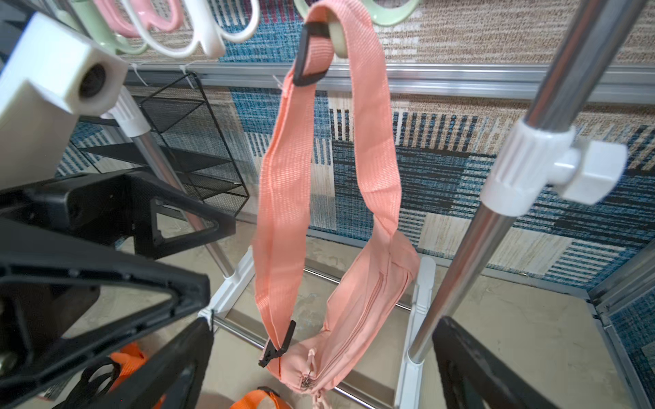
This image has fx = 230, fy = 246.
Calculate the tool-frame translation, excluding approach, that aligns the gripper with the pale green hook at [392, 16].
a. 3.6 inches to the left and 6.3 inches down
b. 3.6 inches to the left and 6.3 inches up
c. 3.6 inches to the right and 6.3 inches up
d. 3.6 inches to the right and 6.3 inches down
c. 3.6 inches to the right and 6.3 inches up
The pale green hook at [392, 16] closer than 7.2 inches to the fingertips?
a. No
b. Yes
a. No
